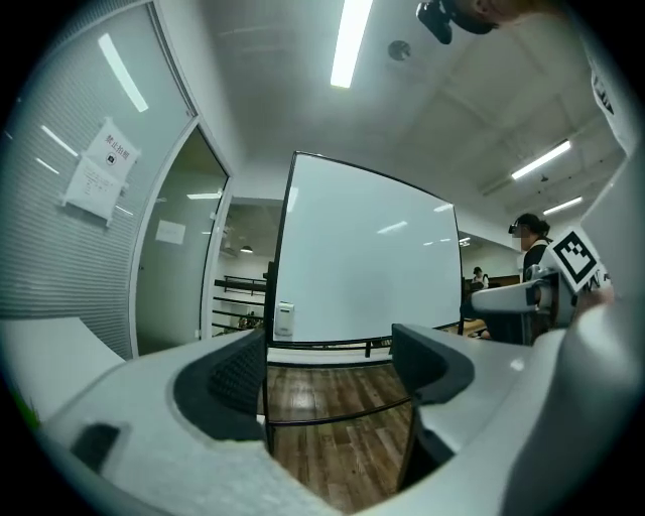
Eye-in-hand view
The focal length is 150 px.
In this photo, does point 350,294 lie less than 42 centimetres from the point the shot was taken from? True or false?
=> False
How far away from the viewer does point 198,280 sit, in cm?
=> About 138.2 centimetres from the camera.
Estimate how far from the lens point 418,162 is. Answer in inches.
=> Close to 81.8 inches.
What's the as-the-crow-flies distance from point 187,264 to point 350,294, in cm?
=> About 158.7 centimetres.
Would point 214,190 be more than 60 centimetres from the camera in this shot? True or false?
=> True
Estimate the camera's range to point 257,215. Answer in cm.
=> I'd say 261.7 centimetres.
